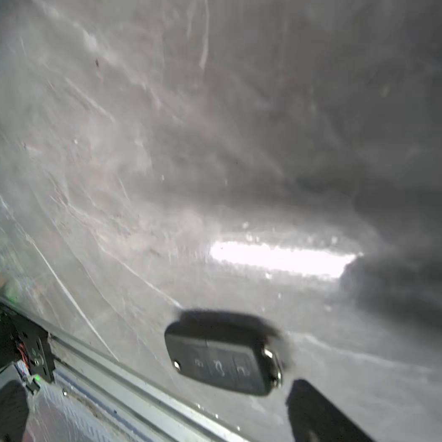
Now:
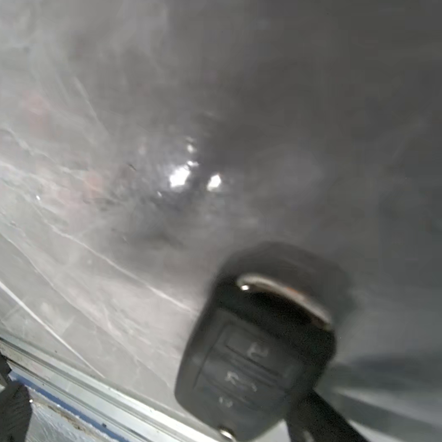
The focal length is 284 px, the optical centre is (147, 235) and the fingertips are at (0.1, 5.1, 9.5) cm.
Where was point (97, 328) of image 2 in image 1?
[118, 316]
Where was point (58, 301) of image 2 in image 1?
[98, 298]
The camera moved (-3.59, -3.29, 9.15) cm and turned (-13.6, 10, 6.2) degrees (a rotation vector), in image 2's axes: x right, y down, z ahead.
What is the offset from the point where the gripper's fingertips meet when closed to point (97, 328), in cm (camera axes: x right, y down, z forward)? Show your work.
Match in image 1: (118, 316)
Lens distortion: small
Without the rotation = (118, 316) rotated by (13.6, -10, -6.2) degrees = (74, 253)
Parallax in y = 253 - 328 = -75 px
Pixels from centre = 253 - 235 = 18 px
Depth = (focal length · move down - pixels from centre · move ahead) / parallax = (284 · (-3.29) - 18 · 9.15) / (-75) = (-934.36 - 164.7) / (-75) = -1099.06 / (-75) = 14.7 cm
Right of the camera ≈ -2.6 cm
Down from the camera ≈ 4.5 cm
From the fingertips = (right, down, depth) - fingertips = (-2.6, 4.5, 14.7) - (0.1, 5.1, 9.5) = (-2.7, -0.6, 5.2) cm
Is that point where the fingertips would close? no
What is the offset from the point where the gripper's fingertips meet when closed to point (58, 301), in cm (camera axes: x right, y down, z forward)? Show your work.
Match in image 1: (98, 298)
Lens distortion: small
Without the rotation = (98, 298) rotated by (13.6, -10, -6.2) degrees = (50, 239)
Parallax in y = 239 - 301 = -62 px
Pixels from centre = 239 - 235 = 4 px
Depth = (focal length · move down - pixels from centre · move ahead) / parallax = (284 · (-3.29) - 4 · 9.15) / (-62) = (-934.36 - 36.6) / (-62) = -970.96 / (-62) = 15.7 cm
Right of the camera ≈ -4.9 cm
Down from the camera ≈ 3.4 cm
From the fingertips = (right, down, depth) - fingertips = (-4.9, 3.4, 15.7) - (0.1, 5.1, 9.5) = (-5.0, -1.7, 6.2) cm
Is that point where the fingertips would close? no
